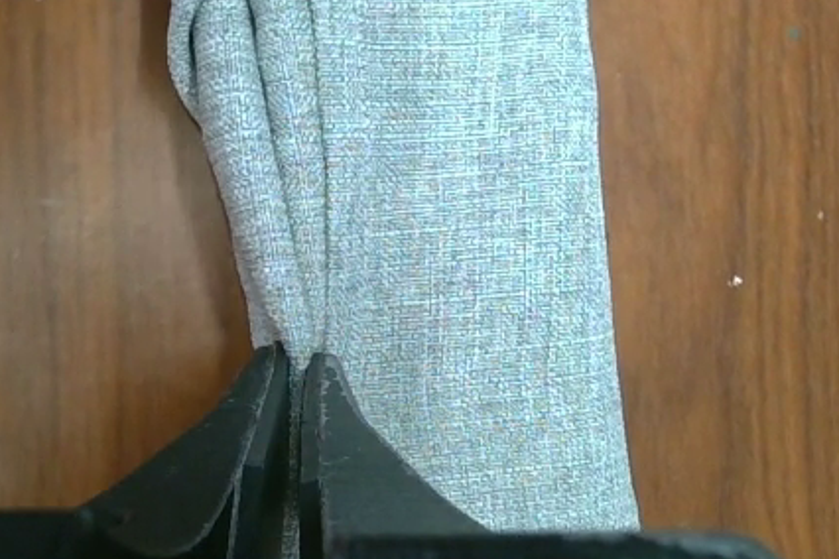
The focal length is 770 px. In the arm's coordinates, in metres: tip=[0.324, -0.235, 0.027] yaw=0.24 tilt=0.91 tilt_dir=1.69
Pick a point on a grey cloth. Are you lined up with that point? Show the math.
Grey cloth: pixel (383, 75)
Where the gripper would land if it went straight down: (291, 364)
Offset right in the image ≈ 0.015 m
Offset up in the image ≈ 0.059 m
Image right, in the arm's axes = (cos(yaw), sin(yaw)) = (cos(0.24), sin(0.24)) = (0.971, 0.238)
Image up, in the arm's axes = (-sin(yaw), cos(yaw)) = (-0.238, 0.971)
Move = offset right × image right + offset up × image up = 0.015 × (0.971, 0.238) + 0.059 × (-0.238, 0.971) = (0.001, 0.061) m
Target = tip + move = (0.324, -0.235) + (0.001, 0.061) = (0.325, -0.174) m
Length of the move = √(0.001² + 0.061²) = 0.061 m
Lined up (within 0.02 m)? 0.061 ≥ 0.02, so no
